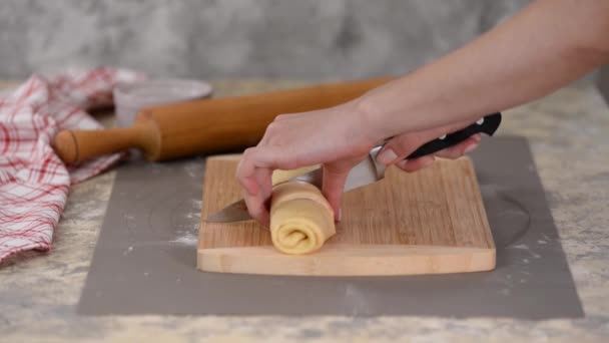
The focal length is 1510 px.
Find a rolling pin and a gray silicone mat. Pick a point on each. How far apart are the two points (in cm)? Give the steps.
Rolling pin: at (203, 123), depth ≈ 190.2 cm
Gray silicone mat: at (174, 278), depth ≈ 156.0 cm
Gap across the image ≈ 17.0 cm
Depth gap = 190.2 - 156.0 = 34.2 cm
Total distance = √(gap across the image² + depth gap²) = √(17.0² + 34.2²) = 38.2 cm
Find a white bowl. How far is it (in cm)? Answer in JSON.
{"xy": [154, 95], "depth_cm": 202.1}
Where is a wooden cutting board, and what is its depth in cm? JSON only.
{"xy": [366, 228], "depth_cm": 163.8}
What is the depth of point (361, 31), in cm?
226.0
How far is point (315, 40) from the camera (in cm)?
226.8
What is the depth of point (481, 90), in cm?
143.9
